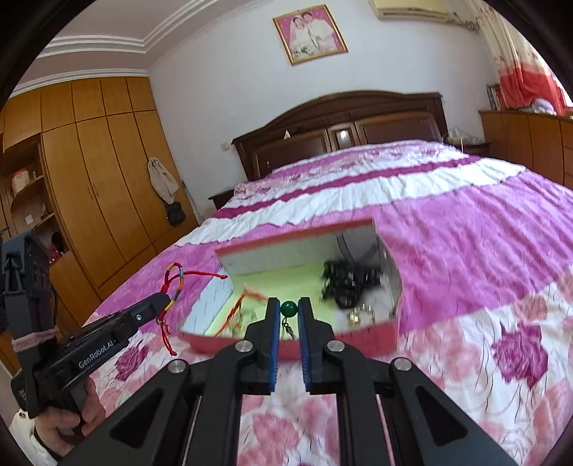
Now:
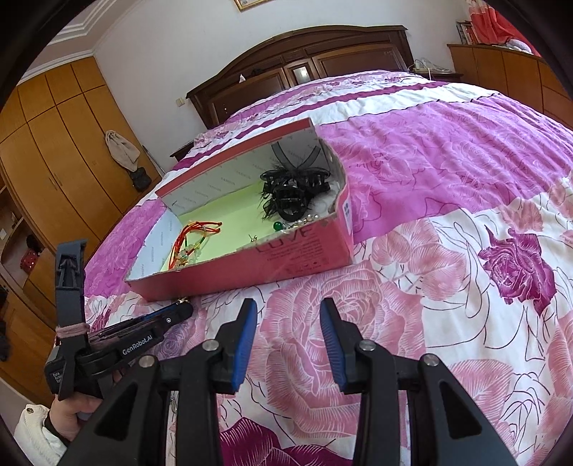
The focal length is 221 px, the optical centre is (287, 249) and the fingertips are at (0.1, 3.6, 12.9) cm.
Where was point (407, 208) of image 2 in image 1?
[442, 308]
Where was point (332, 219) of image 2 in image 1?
[392, 322]
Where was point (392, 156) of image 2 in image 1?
[433, 255]
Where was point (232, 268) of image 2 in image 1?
[297, 346]
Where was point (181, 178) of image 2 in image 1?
[244, 245]
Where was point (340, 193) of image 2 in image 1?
[399, 300]
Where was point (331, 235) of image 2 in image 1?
[388, 333]
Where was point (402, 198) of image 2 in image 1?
[439, 298]
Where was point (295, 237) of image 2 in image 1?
[362, 332]
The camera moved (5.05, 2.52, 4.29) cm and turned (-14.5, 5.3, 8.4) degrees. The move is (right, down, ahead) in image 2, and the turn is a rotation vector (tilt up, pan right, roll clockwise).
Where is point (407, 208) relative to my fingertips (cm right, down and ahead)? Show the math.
In image 1: (442, 308)
Lens distortion: too large to triangulate
Depth by eye ≈ 17.1 cm
Right of the camera ≈ 10.6 cm
Down from the camera ≈ -3.6 cm
From the fingertips = (right, down, depth) − fingertips = (10.6, -3.6, 17.1) − (0.1, 3.6, 12.9) = (10.5, -7.2, 4.2) cm
Between the fingers? no
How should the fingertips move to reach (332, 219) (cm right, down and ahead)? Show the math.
In image 1: (392, 322)
Lens distortion: too large to triangulate
Depth by eye ≈ 14.3 cm
Right of the camera = (x − centre x) × depth / focal length = (332 − 287) × 14.3 / 221 = 2.9 cm
Down from the camera = (y − centre y) × depth / focal length = (219 − 249) × 14.3 / 221 = -1.9 cm
From the fingertips = (right, down, depth) − fingertips = (2.9, -1.9, 14.3) − (0.1, 3.6, 12.9) = (2.8, -5.5, 1.4) cm
Between the fingers? no
